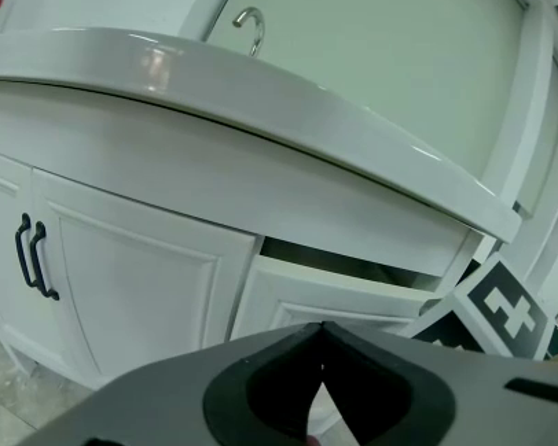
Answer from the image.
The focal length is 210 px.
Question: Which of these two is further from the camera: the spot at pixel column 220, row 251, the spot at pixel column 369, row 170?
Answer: the spot at pixel column 220, row 251

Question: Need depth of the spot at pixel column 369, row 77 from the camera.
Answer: 0.666 m

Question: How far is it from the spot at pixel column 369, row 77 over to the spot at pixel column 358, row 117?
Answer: 0.771 m

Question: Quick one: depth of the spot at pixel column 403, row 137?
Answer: 0.147 m

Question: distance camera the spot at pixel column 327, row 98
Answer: 0.135 m

